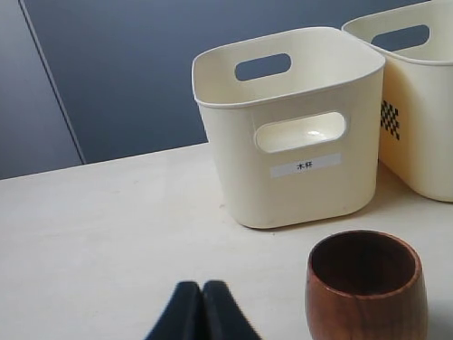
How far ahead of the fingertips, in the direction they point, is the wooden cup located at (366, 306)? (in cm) Something like 12.7 cm.
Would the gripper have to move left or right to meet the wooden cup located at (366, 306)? Going by the photo, right.
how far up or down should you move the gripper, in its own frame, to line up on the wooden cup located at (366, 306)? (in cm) It's 8.4 cm down in the gripper's frame.
